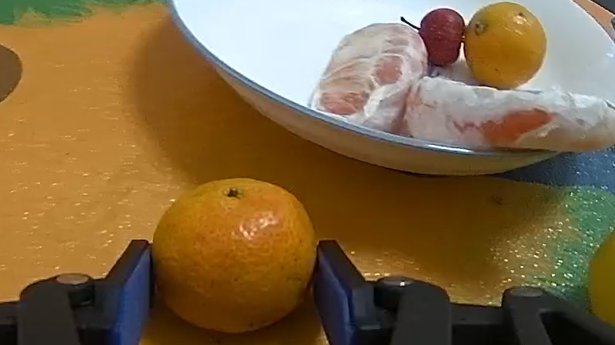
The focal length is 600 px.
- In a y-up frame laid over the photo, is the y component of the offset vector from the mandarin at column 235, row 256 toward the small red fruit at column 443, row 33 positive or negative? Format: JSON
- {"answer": "positive"}
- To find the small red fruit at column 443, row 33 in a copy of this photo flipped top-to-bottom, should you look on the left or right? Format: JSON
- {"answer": "right"}
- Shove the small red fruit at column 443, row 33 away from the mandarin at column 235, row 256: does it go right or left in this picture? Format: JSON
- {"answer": "right"}
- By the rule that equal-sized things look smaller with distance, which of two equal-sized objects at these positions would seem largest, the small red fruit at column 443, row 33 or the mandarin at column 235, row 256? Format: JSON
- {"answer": "the mandarin"}
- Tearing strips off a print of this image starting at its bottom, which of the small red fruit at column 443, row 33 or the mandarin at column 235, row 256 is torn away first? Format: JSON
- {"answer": "the mandarin"}
